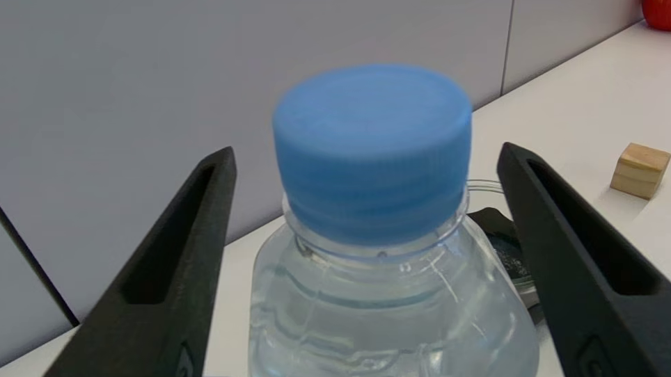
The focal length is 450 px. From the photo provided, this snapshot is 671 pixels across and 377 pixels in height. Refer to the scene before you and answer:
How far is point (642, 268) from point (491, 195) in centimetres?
24.9

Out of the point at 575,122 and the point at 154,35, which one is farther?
the point at 575,122

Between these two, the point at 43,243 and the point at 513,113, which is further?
the point at 513,113

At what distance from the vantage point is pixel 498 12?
38.7 cm

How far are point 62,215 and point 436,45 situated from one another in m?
0.285

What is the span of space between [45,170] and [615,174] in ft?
1.143

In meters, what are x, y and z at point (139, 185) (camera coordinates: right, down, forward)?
(-0.110, -0.002, 0.251)

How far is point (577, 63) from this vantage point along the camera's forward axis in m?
0.485

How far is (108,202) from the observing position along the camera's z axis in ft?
0.803

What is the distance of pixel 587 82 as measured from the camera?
0.450m

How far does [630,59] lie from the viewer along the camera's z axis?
0.481 meters

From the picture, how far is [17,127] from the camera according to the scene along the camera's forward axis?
0.202m

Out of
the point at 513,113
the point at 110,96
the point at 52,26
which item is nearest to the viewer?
the point at 52,26

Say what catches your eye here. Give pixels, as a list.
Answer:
- soda water (373, 300)

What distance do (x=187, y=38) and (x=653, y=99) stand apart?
410mm

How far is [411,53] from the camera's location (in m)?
0.342

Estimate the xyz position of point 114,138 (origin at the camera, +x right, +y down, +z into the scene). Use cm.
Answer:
(-11.4, -2.6, 23.1)

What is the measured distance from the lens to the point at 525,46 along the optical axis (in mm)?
438
